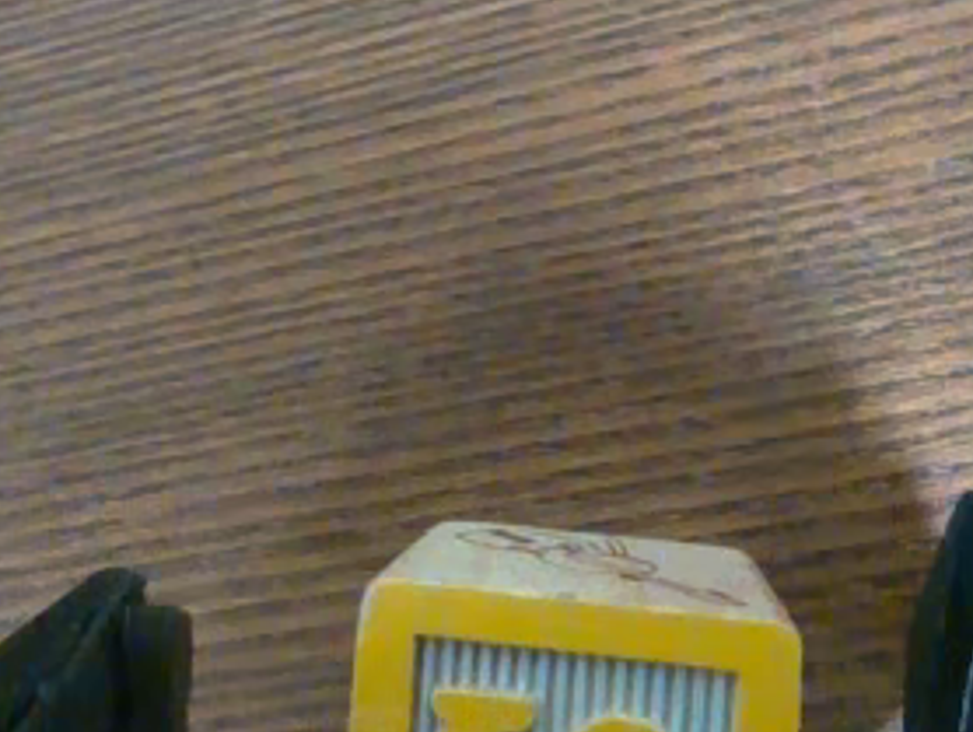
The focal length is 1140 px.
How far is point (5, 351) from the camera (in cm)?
11.9
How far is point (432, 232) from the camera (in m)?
0.115
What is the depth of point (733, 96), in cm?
11.3
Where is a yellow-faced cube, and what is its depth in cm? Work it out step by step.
Location: (579, 660)
Endpoints: (355, 689), (799, 689)
Span in pixels = 799 - 355 = 444 px
Physical span ≈ 3.1 cm
Distance from the camera = focal length * physical span / span in pixels = 1140 * 3.1 / 444 = 8.0 cm
